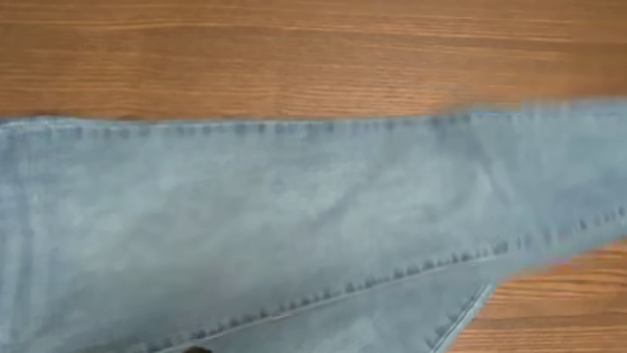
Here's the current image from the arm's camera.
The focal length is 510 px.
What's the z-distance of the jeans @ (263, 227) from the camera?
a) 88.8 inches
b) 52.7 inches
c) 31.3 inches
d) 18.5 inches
d
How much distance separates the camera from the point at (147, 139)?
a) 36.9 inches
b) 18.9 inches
b
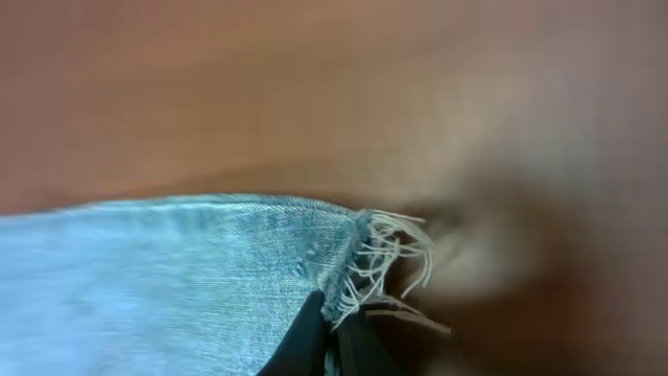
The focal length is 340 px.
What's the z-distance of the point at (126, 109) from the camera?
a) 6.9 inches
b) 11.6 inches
a
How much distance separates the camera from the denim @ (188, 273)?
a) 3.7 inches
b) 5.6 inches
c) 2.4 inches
b
